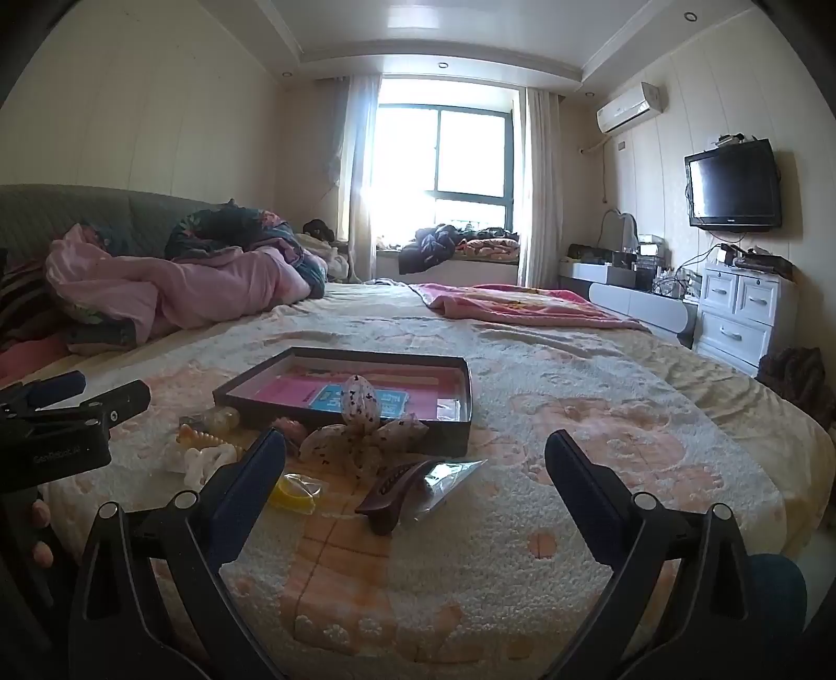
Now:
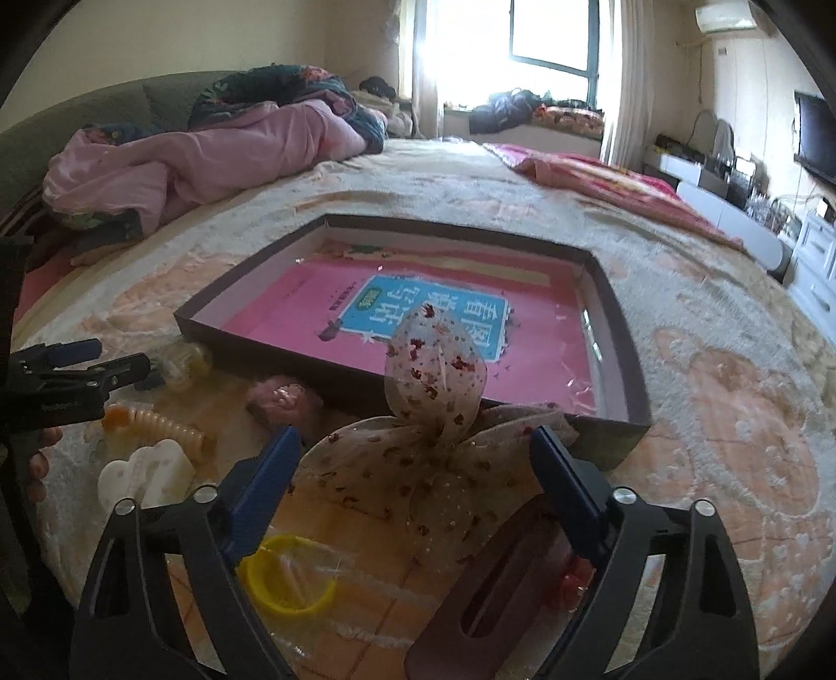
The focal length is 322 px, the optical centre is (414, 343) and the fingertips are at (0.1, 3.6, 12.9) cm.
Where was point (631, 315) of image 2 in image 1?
[494, 392]
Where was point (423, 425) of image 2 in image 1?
[356, 424]
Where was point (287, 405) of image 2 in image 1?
[293, 427]
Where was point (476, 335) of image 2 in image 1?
[387, 409]
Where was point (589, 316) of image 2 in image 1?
[460, 396]
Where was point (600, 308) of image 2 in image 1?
[465, 389]
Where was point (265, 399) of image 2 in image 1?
[282, 425]
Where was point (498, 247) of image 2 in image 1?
[408, 365]
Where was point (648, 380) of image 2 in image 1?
[498, 420]
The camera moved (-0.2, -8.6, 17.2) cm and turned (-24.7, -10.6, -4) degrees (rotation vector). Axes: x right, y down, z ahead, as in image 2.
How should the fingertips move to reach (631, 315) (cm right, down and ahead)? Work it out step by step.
In image 1: (494, 392)
Lens distortion: too large to triangulate
Depth ≈ 26.2 cm
Right of the camera ≈ 21.4 cm
Down from the camera ≈ -2.8 cm
Offset = (right, down, depth) - fingertips = (21.4, -2.8, 26.2) - (0.1, 3.6, 12.9) = (21.3, -6.4, 13.3) cm
Between the fingers? no
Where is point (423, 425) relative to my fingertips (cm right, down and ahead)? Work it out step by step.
In image 1: (356, 424)
Lens distortion: small
Without the rotation = (356, 424) rotated by (24.7, 10.6, 4) degrees = (417, 280)
Parallax in y = 280 - 425 = -145 px
Pixels from centre = 280 - 343 = -63 px
Depth = (focal length * move down - pixels from centre * move ahead) / parallax = (322 * (-8.6) - (-63) * 17.2) / (-145) = (-2769.2 - (-1083.6)) / (-145) = -1685.6 / (-145) = 11.6 cm
Right of the camera = (x - centre x) * depth / focal length = (423 - 414) * 11.6 / 322 = 0.3 cm
Down from the camera = (y - centre y) * depth / focal length = (425 - 343) * 11.6 / 322 = 3.0 cm
Offset = (right, down, depth) - fingertips = (0.3, 3.0, 11.6) - (0.1, 3.6, 12.9) = (0.2, -0.6, -1.3) cm
Between the fingers? yes
